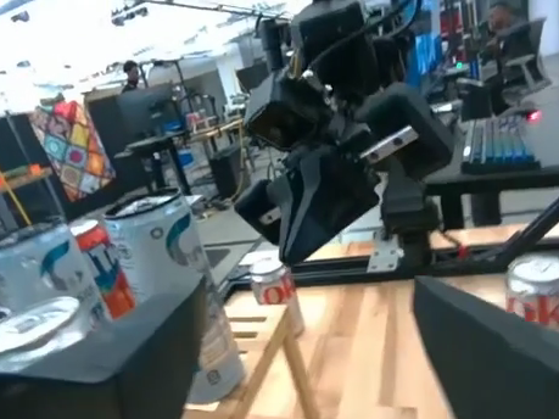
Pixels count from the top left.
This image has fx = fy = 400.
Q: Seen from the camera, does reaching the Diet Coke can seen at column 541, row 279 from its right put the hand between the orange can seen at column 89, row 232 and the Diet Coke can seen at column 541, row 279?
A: no
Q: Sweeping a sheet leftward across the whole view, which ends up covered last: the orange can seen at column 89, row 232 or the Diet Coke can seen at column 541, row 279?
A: the orange can
